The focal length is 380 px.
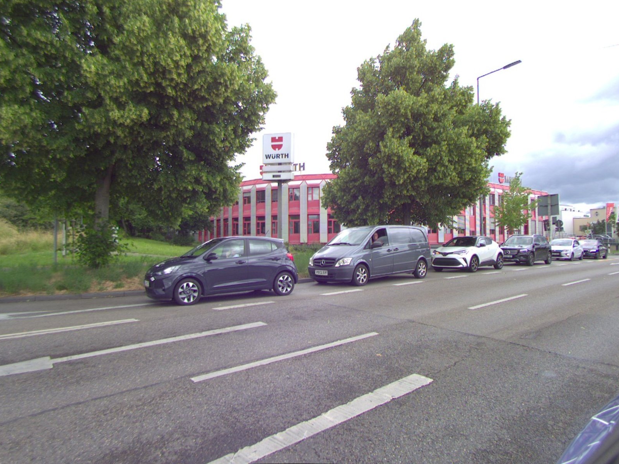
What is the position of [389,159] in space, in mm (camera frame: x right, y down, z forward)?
(3437, -3021, 16655)

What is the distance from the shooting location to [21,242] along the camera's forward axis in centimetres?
2399

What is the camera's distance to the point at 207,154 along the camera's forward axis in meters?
11.6

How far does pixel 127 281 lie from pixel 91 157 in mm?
3633

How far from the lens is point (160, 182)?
11236 mm

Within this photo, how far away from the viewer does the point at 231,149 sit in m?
11.7

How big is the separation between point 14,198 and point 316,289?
9470 millimetres

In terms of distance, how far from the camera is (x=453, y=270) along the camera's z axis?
16.2m

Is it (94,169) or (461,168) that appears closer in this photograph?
(94,169)

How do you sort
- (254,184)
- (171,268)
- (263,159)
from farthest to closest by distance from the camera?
(254,184) > (263,159) > (171,268)

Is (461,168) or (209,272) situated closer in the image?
(209,272)

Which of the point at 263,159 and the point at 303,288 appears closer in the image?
the point at 303,288

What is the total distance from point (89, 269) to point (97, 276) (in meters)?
1.09

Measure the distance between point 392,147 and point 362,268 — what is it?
6770 millimetres

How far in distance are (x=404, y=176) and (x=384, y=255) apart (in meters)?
5.25

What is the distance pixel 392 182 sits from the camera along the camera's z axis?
17.8m

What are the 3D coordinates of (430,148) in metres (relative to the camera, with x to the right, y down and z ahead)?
(5.34, -3.55, 17.06)

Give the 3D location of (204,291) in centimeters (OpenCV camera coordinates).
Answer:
(-235, 128, 849)

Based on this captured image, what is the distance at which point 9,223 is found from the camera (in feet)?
104

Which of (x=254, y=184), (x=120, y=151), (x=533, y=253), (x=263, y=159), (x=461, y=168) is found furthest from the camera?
(x=254, y=184)

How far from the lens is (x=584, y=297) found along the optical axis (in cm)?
923

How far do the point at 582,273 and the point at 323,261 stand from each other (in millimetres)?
11183

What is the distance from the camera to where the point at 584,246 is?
2756cm
